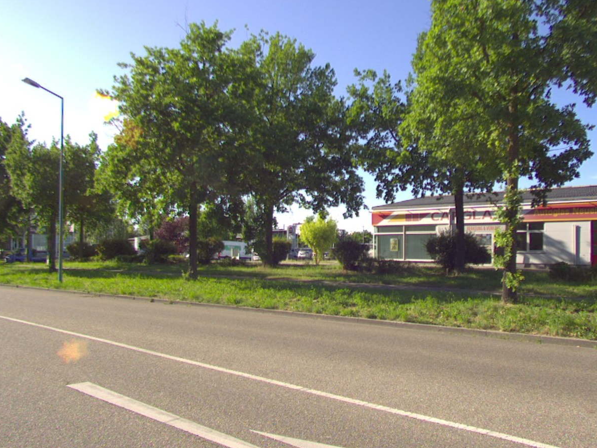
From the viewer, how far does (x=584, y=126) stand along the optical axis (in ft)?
34.9

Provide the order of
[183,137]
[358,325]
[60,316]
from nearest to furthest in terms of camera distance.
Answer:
[358,325] < [60,316] < [183,137]

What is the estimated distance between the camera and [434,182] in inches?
858

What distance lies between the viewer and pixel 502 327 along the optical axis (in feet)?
32.1

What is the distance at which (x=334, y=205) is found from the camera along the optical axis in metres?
26.7

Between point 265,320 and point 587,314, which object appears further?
point 265,320

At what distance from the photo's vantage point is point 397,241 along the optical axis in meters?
36.1

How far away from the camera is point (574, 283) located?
1786cm

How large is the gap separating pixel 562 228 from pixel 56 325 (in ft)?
89.5

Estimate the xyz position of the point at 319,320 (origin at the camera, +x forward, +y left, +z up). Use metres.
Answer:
(12.15, -0.53, -2.29)

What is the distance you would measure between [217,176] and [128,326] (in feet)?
23.4

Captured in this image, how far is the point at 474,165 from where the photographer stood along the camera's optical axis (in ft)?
57.9

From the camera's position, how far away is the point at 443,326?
1044cm

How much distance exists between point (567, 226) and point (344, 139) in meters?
13.8

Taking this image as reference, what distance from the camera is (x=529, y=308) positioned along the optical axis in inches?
401

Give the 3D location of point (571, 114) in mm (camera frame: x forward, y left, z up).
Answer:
(11356, -6260, 2430)

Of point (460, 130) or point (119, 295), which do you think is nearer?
point (460, 130)

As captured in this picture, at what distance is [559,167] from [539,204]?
154 cm

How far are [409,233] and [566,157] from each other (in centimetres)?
1691

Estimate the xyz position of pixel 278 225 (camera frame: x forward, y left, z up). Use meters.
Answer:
(18.31, 0.73, -0.05)

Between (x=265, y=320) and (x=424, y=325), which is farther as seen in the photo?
(x=265, y=320)

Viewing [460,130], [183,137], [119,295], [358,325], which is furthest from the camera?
[119,295]

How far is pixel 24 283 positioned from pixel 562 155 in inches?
947
